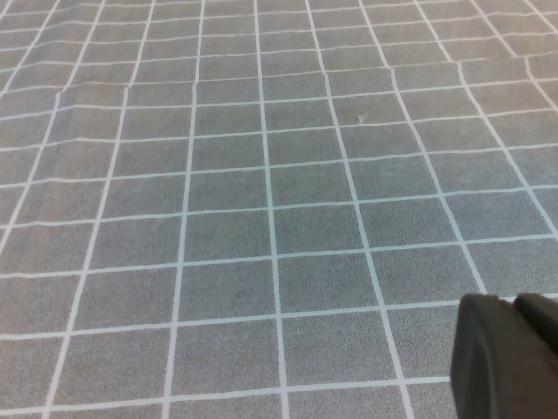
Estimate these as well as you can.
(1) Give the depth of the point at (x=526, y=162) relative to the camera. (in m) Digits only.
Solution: 0.37
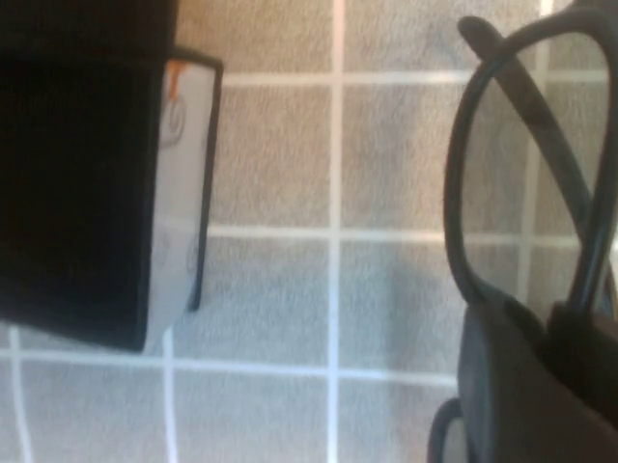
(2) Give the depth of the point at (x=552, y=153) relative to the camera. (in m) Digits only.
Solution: 0.14
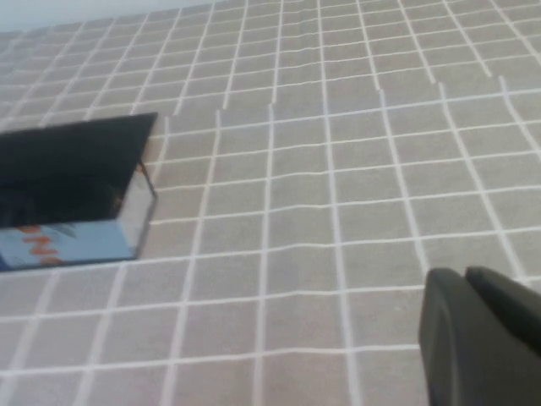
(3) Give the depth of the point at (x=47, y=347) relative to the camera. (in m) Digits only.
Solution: 0.30
